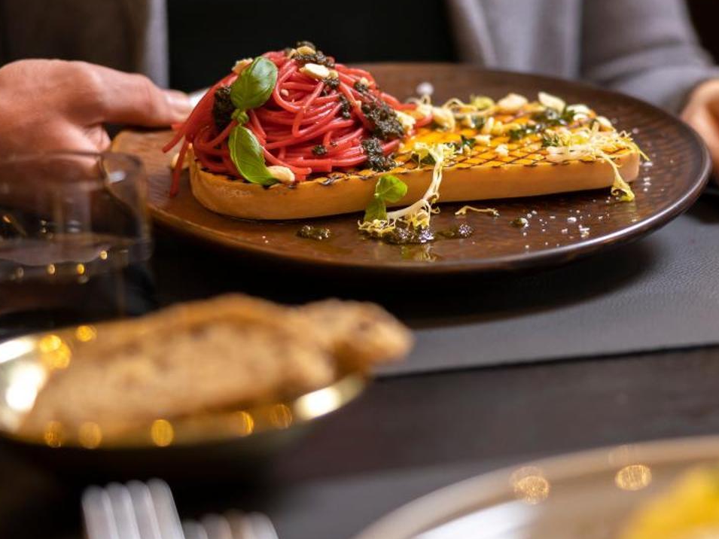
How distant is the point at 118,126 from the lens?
187 centimetres

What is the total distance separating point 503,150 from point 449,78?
0.34 m

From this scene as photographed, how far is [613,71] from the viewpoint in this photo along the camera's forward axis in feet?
7.38

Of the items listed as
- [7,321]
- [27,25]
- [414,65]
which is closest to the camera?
[7,321]

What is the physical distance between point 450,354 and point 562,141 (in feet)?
1.23

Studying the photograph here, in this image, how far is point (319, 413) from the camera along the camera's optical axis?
0.79 metres

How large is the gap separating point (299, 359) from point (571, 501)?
0.55ft

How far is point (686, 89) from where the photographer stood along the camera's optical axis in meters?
1.80

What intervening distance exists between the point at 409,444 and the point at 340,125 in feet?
1.78

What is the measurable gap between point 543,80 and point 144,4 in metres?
0.63

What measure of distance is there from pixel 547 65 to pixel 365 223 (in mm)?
1180

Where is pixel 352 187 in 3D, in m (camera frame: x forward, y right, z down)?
(1.34, -0.01, -0.07)

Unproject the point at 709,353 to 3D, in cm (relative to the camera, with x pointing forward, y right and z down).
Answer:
(110, 26, 6)

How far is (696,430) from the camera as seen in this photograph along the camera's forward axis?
0.95 meters

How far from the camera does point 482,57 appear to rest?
221cm

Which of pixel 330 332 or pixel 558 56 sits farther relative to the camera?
pixel 558 56

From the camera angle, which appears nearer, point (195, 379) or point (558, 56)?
point (195, 379)

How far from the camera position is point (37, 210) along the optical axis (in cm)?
107

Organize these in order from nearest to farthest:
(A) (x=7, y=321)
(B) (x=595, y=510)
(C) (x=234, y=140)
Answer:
(B) (x=595, y=510)
(A) (x=7, y=321)
(C) (x=234, y=140)

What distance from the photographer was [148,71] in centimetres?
208

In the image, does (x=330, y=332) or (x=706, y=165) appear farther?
(x=706, y=165)

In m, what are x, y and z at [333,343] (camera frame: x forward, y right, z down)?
(0.87, -0.02, 0.04)

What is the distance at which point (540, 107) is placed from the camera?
5.08ft
